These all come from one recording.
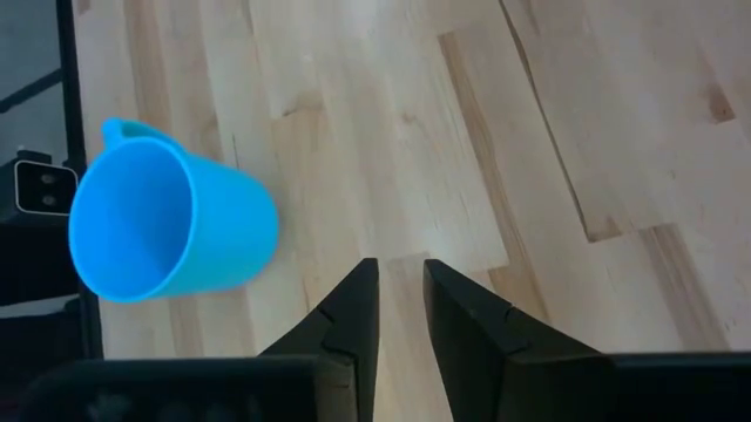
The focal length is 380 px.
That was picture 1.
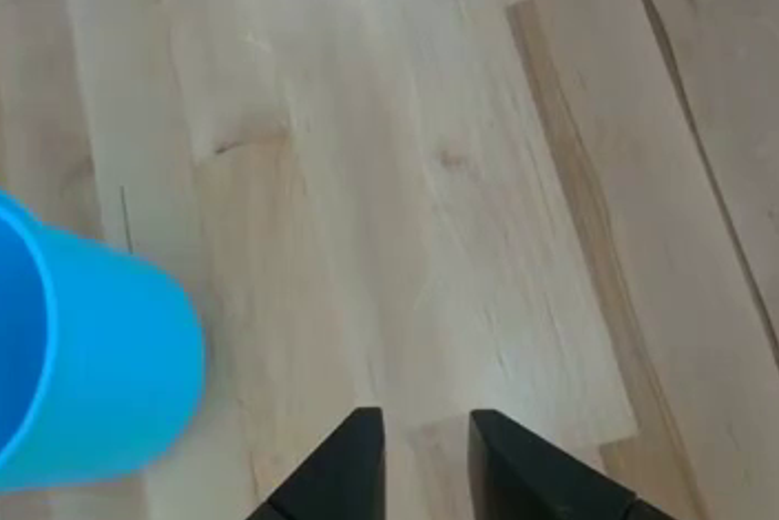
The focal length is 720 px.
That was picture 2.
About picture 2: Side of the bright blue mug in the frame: left.
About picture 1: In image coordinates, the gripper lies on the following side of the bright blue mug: right.
